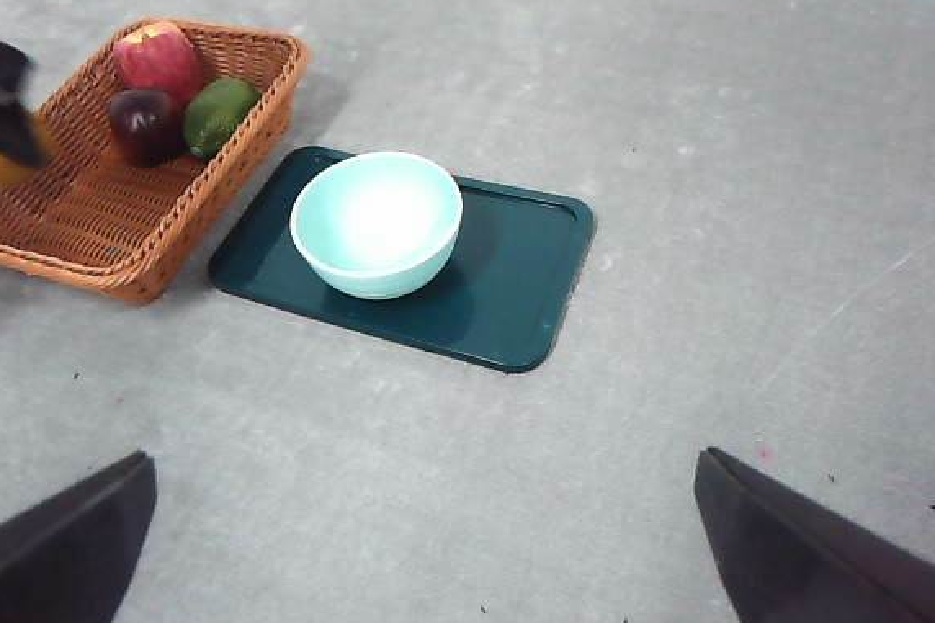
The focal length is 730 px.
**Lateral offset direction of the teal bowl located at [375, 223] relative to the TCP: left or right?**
The lateral correction needed for the teal bowl located at [375, 223] is to the left.

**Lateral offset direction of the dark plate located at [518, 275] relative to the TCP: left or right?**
The lateral correction needed for the dark plate located at [518, 275] is to the right.

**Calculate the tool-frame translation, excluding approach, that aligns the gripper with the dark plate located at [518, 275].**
In the gripper frame, pointing the fingers straight at the dark plate located at [518, 275] calls for a shift of 0.068 m right and 0.107 m down.

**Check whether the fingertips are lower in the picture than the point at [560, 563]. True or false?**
False.

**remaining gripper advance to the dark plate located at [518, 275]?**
Along the gripper's pointing direction, the dark plate located at [518, 275] lies ahead of the fingertips by 0.400 m.

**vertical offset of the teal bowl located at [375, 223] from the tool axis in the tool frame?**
The TCP, moving up or down in the gripper's frame to center on the teal bowl located at [375, 223], needs to go 0.077 m down.

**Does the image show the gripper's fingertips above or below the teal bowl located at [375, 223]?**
The gripper's fingertips appear below the teal bowl located at [375, 223] in the image.

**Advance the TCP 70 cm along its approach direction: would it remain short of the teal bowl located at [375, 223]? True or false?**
False

